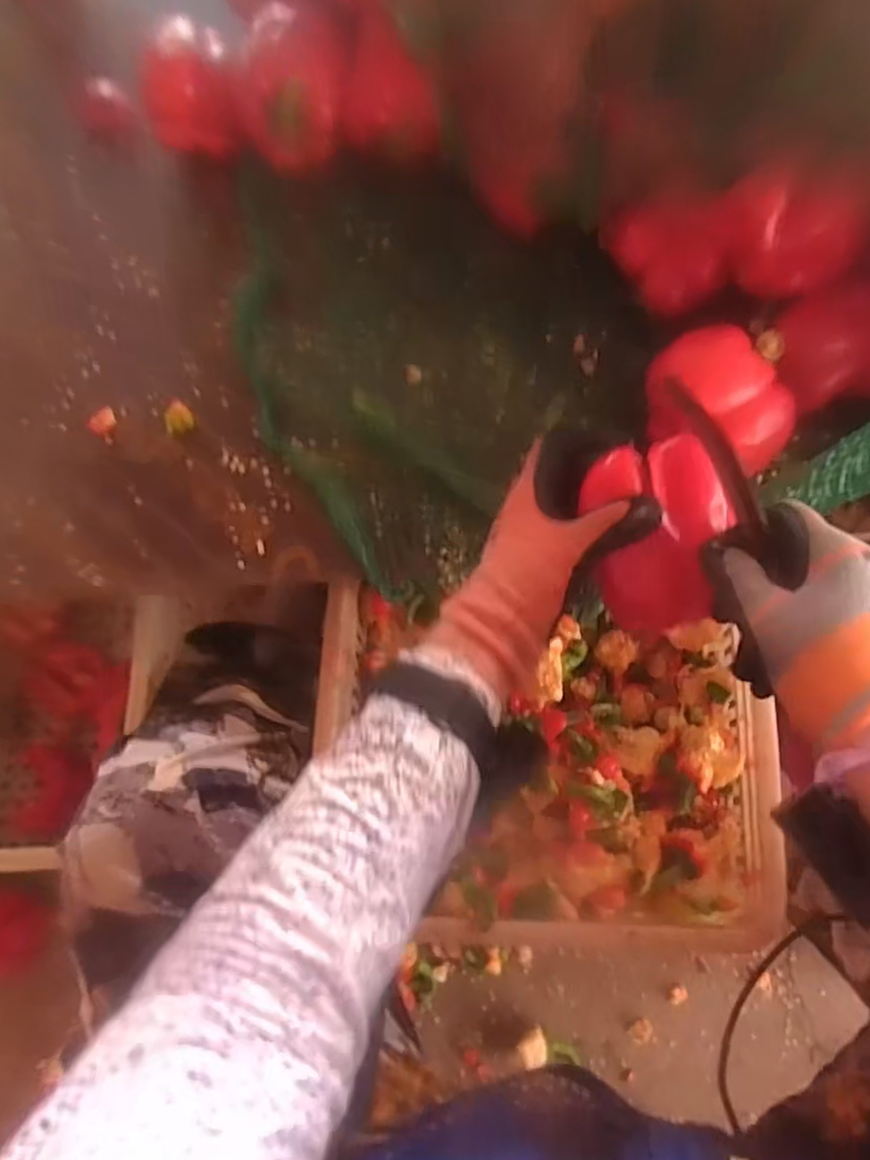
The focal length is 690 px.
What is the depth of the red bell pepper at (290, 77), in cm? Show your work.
Edge pixels: (292, 6), (285, 172)
Actual size ≈ 13.3 cm
Apparent size = sqrt((292 - 285)^2 + (172 - 6)^2) = 166 px
Depth = focal length * actual size / apparent size = 690 * 13.3 / 166 = 55.3 cm
